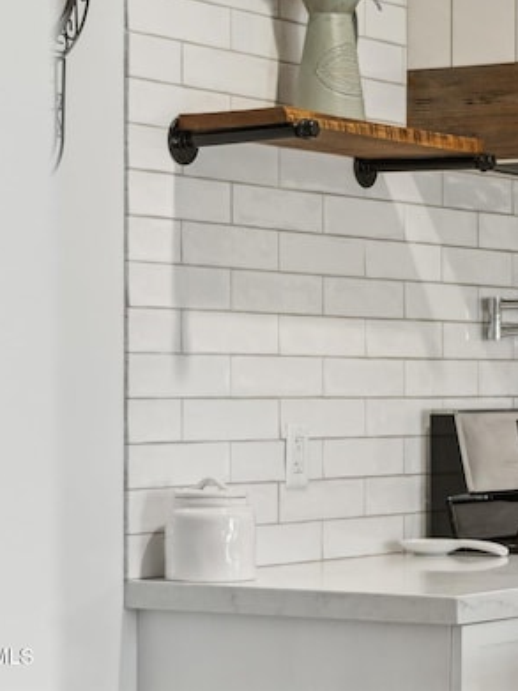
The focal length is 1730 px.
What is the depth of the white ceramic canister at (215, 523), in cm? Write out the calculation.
Edge pixels: (210, 477), (210, 583)
Physical size ≈ 18.4 cm
Size in pixels = 583 − 477 = 106 px
Distance from the camera = focal length × physical size ÷ size in pixels = 1730 × 18.4 ÷ 106 = 300.3 cm
